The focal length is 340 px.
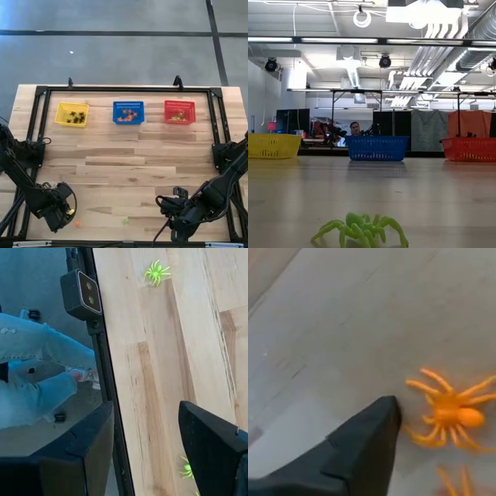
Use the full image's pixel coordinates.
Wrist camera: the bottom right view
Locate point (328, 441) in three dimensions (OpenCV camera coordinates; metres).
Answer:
(-0.009, 0.015, 0.075)

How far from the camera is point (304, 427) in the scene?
4.24 inches

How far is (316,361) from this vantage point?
101 millimetres

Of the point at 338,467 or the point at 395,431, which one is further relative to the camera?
the point at 395,431

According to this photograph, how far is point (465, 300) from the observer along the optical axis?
88mm

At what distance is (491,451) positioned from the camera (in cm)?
9.9

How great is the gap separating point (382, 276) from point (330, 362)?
2.9 centimetres

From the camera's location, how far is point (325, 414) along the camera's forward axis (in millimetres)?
105

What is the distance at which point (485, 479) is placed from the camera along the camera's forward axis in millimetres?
102

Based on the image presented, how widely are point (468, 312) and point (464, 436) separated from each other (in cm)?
3.7

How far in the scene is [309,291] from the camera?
9.5cm

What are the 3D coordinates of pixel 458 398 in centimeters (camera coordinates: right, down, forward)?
(2.5, 0.8, 9.6)

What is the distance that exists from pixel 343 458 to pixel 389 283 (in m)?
0.048

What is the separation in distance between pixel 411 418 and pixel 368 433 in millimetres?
26

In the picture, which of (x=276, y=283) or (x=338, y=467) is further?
(x=276, y=283)

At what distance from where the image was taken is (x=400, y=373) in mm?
97
